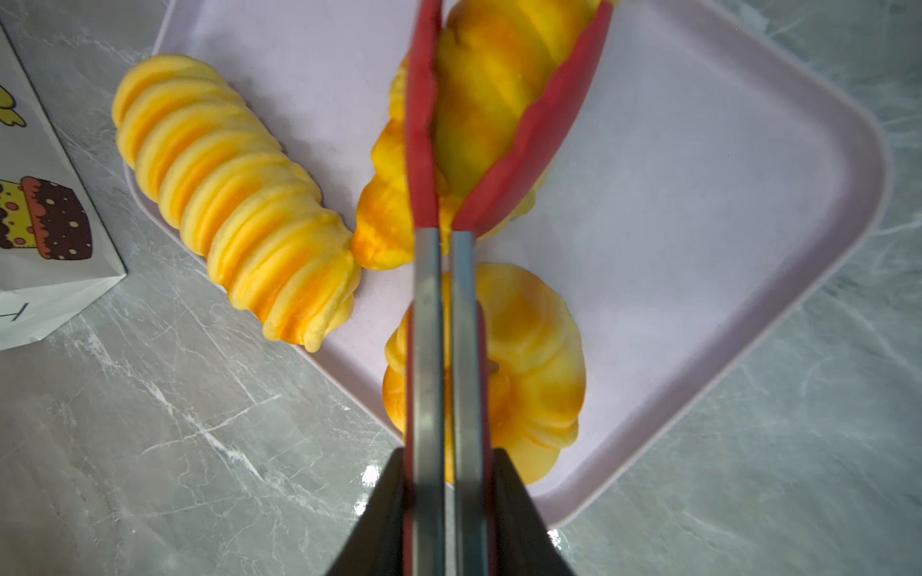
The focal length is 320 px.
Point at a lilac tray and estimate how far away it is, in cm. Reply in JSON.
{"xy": [712, 195], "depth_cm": 13.5}
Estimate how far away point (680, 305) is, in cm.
14.4
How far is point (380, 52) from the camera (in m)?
0.156
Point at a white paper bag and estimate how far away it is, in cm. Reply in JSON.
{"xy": [75, 267], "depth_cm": 19.2}
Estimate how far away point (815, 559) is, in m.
0.150
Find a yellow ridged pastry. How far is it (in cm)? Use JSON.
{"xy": [238, 198], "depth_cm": 14.1}
